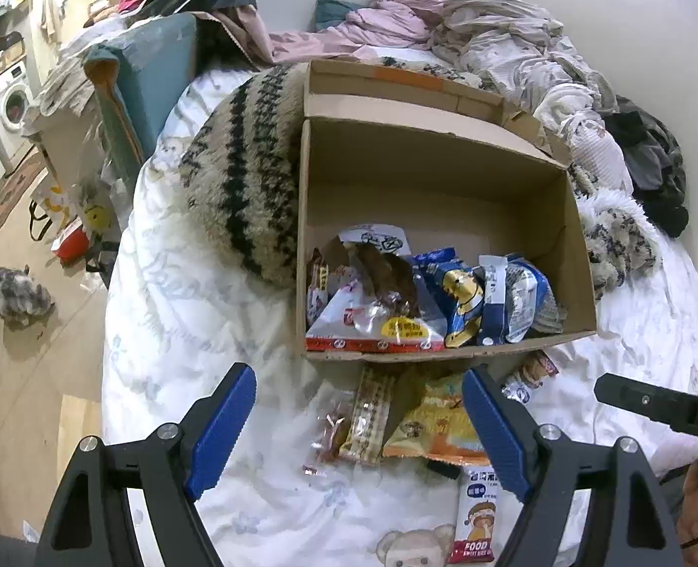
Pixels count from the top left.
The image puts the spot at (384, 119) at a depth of 23.3 cm.
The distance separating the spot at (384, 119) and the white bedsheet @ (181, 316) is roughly 26.1 cm.
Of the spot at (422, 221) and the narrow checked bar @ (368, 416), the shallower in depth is the narrow checked bar @ (368, 416).
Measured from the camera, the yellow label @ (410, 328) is 20.6 cm away.
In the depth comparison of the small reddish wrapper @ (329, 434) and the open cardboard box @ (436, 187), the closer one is the small reddish wrapper.
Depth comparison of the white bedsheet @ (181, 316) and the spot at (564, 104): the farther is the spot at (564, 104).
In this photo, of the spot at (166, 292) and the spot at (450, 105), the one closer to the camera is the spot at (166, 292).
